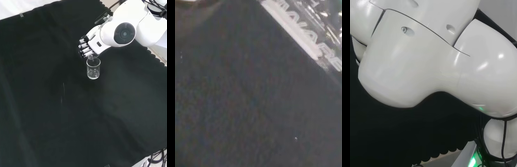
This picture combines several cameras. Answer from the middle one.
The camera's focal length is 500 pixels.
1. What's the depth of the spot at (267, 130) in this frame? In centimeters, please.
31.3 centimetres.
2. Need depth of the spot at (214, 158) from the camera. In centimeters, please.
28.0 centimetres.
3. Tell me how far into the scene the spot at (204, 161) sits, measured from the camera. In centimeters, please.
27.5 centimetres.
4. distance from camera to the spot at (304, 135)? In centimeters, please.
33.5 centimetres.
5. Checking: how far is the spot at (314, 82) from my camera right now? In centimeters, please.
35.5 centimetres.
